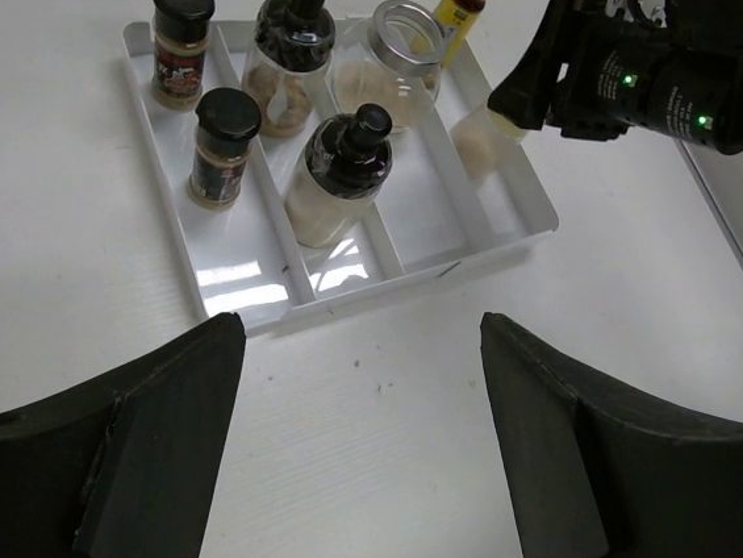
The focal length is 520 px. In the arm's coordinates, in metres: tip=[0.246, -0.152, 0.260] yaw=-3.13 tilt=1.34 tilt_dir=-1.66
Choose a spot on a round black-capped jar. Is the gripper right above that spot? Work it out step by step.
Round black-capped jar: at (226, 111)
Going straight down, the gripper lands at: (237, 429)
Error right in the picture ~ -0.042 m
Error up in the picture ~ 0.181 m
Picture right, in the arm's axes = (cos(yaw), sin(yaw)) = (cos(-3.13), sin(-3.13)) = (-1.000, -0.012)
Picture up, in the arm's axes = (-sin(yaw), cos(yaw)) = (0.012, -1.000)
Move = error right * picture right + error up * picture up = -0.042 * (-1.000, -0.012) + 0.181 * (0.012, -1.000) = (0.044, -0.180) m
New position = tip + move = (0.246, -0.152) + (0.044, -0.180) = (0.290, -0.332) m
Length of the move = sqrt(0.044**2 + (-0.180)**2) = 0.185 m
Lined up (within 0.02 m)? 0.185 >= 0.02, so no
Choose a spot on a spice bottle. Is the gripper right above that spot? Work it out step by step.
Spice bottle: at (343, 166)
Going straight down, the gripper lands at: (237, 429)
Error right in the picture ~ 0.037 m
Error up in the picture ~ 0.156 m
Picture right, in the arm's axes = (cos(yaw), sin(yaw)) = (cos(-3.13), sin(-3.13)) = (-1.000, -0.012)
Picture up, in the arm's axes = (-sin(yaw), cos(yaw)) = (0.012, -1.000)
Move = error right * picture right + error up * picture up = 0.037 * (-1.000, -0.012) + 0.156 * (0.012, -1.000) = (-0.035, -0.156) m
New position = tip + move = (0.246, -0.152) + (-0.035, -0.156) = (0.211, -0.308) m
Length of the move = sqrt((-0.035)**2 + (-0.156)**2) = 0.160 m
Lined up (within 0.02 m)? 0.160 >= 0.02, so no
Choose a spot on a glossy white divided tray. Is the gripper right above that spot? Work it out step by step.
Glossy white divided tray: at (431, 225)
Going straight down, the gripper lands at: (237, 429)
Error right in the picture ~ 0.160 m
Error up in the picture ~ 0.193 m
Picture right, in the arm's axes = (cos(yaw), sin(yaw)) = (cos(-3.13), sin(-3.13)) = (-1.000, -0.012)
Picture up, in the arm's axes = (-sin(yaw), cos(yaw)) = (0.012, -1.000)
Move = error right * picture right + error up * picture up = 0.160 * (-1.000, -0.012) + 0.193 * (0.012, -1.000) = (-0.158, -0.195) m
New position = tip + move = (0.246, -0.152) + (-0.158, -0.195) = (0.088, -0.347) m
Length of the move = sqrt((-0.158)**2 + (-0.195)**2) = 0.251 m
Lined up (within 0.02 m)? 0.251 >= 0.02, so no
